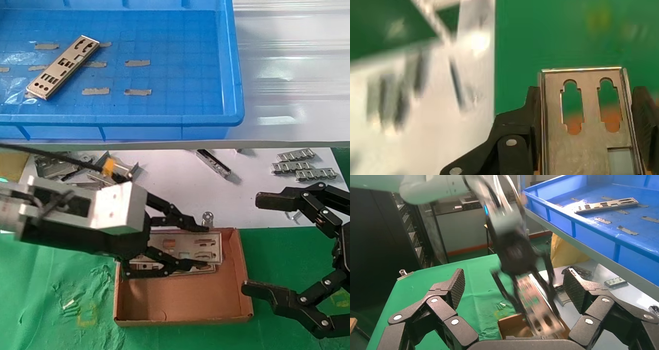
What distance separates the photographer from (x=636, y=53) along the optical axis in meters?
0.379

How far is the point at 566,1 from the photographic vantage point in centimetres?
46.8

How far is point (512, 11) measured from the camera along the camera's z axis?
0.497m

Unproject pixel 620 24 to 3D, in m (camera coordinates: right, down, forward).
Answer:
(0.148, -0.080, 0.410)

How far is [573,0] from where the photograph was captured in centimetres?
46.5

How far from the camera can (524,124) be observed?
0.440 ft

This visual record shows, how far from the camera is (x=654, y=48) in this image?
373mm

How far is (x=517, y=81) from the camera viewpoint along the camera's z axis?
42.4cm

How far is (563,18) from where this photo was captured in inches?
17.79

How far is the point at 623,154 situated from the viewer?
5.56 inches
